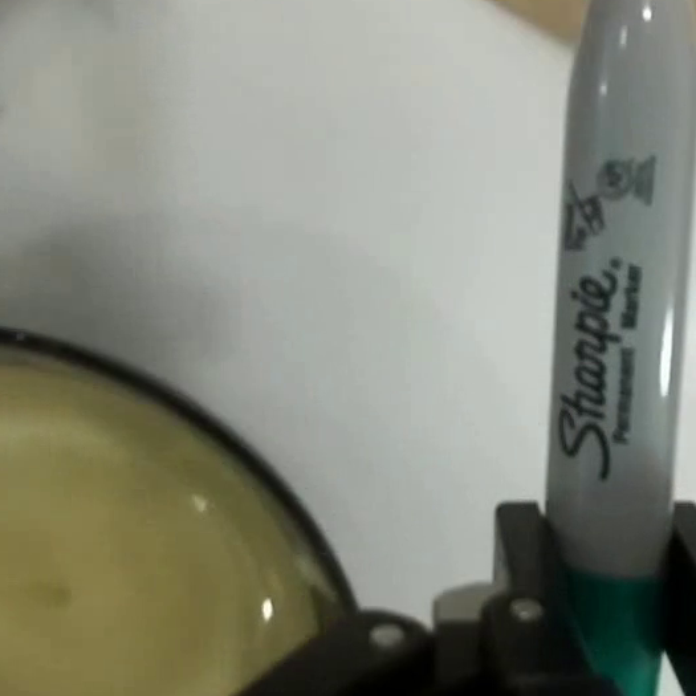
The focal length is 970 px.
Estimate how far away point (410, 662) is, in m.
0.12
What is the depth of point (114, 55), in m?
0.25
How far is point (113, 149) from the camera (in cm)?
25.6
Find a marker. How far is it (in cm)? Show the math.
Location: (631, 117)
Edge pixels: (556, 348), (679, 355)
Span in the image = sqrt((679 - 556)^2 + (355 - 348)^2) = 123 px
Actual span: about 1.9 cm
Depth = focal length * actual span / span in the image = 970 * 1.9 / 123 = 15.0 cm
